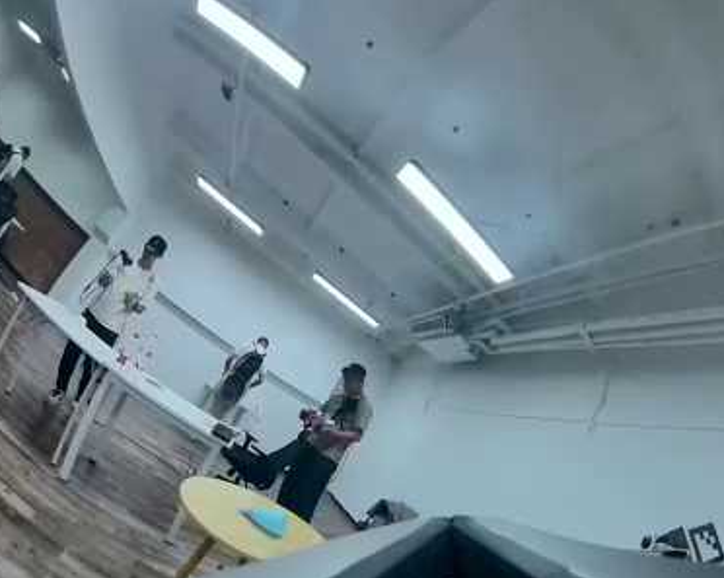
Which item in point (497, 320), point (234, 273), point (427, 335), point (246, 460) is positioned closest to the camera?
point (246, 460)

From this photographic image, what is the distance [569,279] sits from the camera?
2915 millimetres

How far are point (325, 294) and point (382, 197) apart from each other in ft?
9.386

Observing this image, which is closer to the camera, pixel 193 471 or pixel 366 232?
pixel 193 471

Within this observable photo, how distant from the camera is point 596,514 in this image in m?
1.345

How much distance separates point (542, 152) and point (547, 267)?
1396 mm

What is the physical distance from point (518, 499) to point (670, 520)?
4.692 feet

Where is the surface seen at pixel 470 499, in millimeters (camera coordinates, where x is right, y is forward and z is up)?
(1073, 2503, -2278)

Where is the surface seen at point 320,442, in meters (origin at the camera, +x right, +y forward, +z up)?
(-0.437, 2.468, -1.344)

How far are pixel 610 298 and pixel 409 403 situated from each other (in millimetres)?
3704

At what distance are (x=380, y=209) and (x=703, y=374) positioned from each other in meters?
3.770

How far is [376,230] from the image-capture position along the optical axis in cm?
427.7

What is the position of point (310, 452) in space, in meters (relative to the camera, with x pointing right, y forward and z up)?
(-0.540, 2.478, -1.444)

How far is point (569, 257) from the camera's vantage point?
9.310 ft

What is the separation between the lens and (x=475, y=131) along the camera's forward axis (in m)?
2.634

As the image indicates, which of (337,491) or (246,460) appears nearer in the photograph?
(246,460)

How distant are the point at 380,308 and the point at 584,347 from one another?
11.308ft

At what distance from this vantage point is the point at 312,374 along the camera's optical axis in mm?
5762

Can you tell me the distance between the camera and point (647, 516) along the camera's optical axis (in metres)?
1.010

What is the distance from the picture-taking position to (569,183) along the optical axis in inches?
93.37

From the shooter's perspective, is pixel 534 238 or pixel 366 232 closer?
pixel 534 238

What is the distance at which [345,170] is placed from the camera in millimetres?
3599

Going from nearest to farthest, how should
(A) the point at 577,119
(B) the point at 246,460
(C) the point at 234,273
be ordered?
1. (A) the point at 577,119
2. (B) the point at 246,460
3. (C) the point at 234,273
